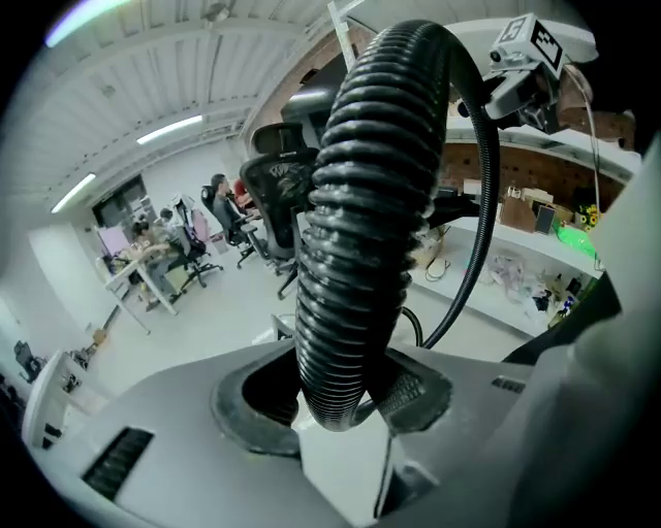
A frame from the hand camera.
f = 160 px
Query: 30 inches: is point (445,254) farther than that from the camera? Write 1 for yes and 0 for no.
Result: 1
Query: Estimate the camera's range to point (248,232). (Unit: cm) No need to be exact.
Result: 101
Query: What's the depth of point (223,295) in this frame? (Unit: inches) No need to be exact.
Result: 59
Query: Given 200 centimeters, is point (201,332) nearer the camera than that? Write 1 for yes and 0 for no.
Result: 1
